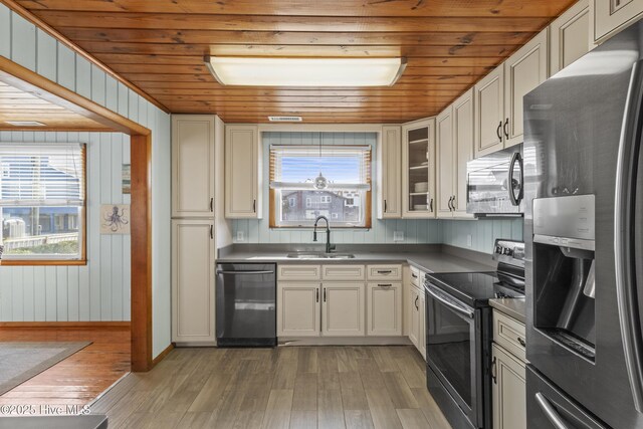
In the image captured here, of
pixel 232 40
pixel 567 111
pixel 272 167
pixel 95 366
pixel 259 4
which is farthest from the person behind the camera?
pixel 272 167

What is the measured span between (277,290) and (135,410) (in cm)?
147

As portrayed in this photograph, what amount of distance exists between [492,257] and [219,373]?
232cm

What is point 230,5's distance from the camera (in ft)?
5.70

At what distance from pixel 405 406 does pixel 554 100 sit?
2138 mm

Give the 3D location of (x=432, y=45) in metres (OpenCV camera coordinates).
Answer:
(0.64, -0.98, 2.14)

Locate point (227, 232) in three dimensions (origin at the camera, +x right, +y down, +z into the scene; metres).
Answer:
(-1.00, 0.19, 3.92)

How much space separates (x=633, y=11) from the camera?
997mm

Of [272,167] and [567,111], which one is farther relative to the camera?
[272,167]

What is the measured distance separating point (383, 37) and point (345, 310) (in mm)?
2428

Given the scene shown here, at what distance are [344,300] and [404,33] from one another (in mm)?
2394

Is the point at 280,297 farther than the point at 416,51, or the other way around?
the point at 280,297

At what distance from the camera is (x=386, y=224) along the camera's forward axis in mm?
4164

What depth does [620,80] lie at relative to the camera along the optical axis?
81 centimetres

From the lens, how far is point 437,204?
11.2 feet

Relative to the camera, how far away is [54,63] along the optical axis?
1999mm

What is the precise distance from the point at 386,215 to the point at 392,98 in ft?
4.10

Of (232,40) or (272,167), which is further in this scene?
(272,167)

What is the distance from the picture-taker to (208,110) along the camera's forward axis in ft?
11.2

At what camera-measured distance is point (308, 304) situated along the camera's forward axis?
11.6ft

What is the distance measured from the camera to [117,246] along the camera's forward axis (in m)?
4.18

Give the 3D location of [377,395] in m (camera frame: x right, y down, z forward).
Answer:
(0.40, 1.29, 2.63)

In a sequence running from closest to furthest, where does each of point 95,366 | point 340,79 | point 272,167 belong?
point 340,79 → point 95,366 → point 272,167
